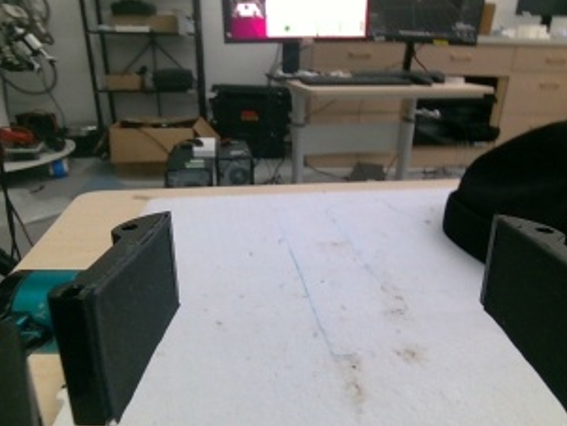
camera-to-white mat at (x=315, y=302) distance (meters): 0.273
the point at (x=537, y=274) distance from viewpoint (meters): 0.083
